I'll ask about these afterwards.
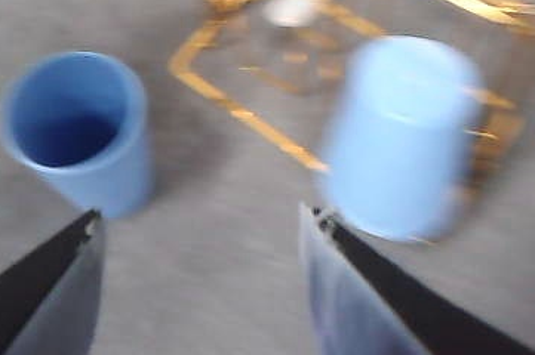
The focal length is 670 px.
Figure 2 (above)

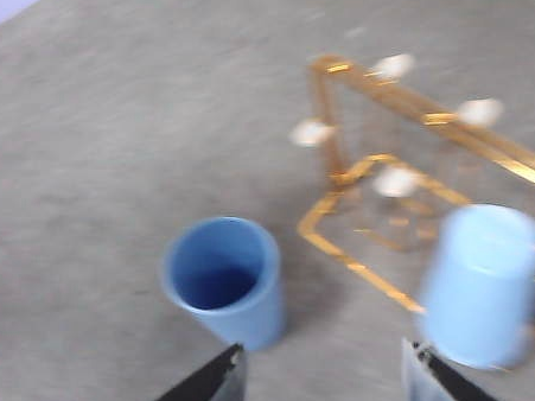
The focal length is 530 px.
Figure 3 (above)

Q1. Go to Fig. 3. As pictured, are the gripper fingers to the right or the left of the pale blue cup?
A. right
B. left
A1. B. left

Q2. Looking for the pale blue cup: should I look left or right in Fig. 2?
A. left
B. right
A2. B. right

